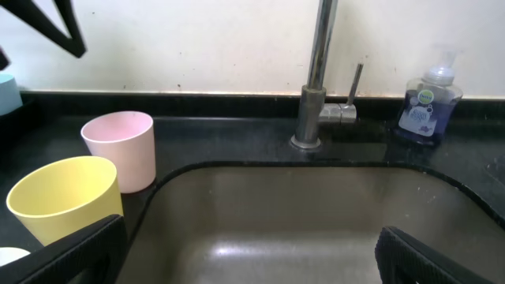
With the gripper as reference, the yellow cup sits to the left.
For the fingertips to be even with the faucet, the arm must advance 30.5 centimetres.
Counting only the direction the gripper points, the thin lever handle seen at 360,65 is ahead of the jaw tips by 32.2 centimetres.
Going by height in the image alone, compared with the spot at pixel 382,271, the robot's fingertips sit higher.
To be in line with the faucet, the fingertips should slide 9.5 centimetres to the right.
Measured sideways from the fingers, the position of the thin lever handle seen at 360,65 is 15.5 centimetres to the right.
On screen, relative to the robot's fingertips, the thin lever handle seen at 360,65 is higher.
